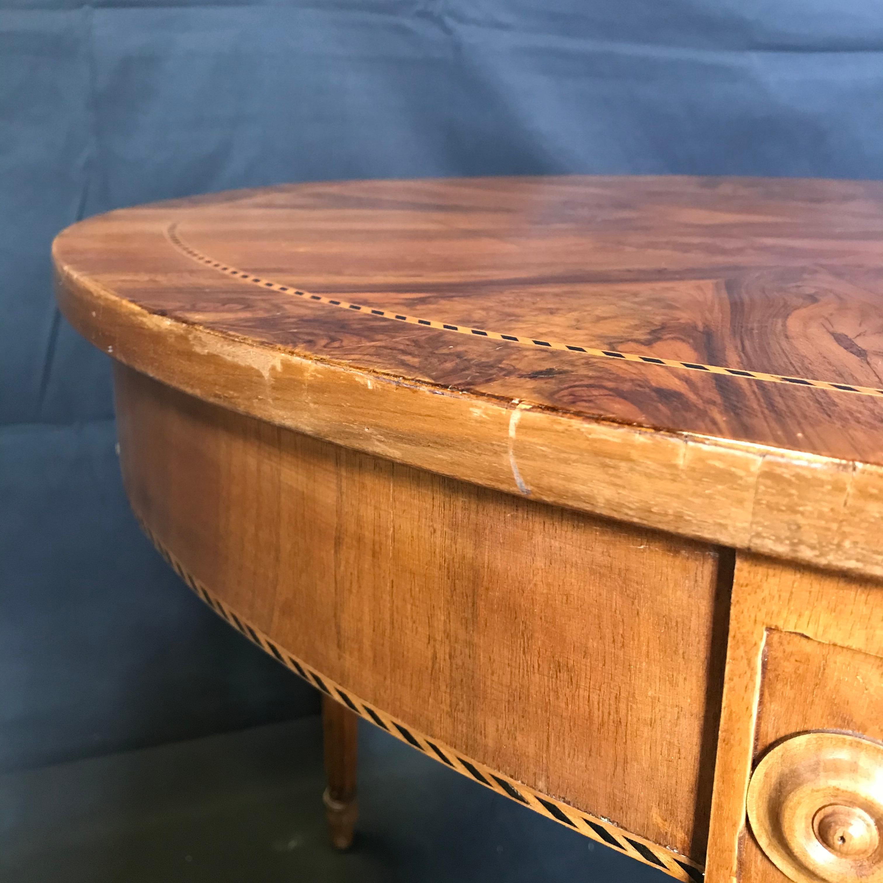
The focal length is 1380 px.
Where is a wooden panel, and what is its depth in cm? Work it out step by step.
Location: (452, 606)
Edges: (121, 434), (712, 739)
Span in pixels = √((712 - 121)² + (739 - 434)²) = 665 px
True span ≈ 27.0 cm
Distance = focal length · true span / span in pixels = 1380 · 27.0 / 665 = 56.0 cm
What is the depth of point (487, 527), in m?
0.539
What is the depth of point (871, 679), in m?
0.484
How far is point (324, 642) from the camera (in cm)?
61.6
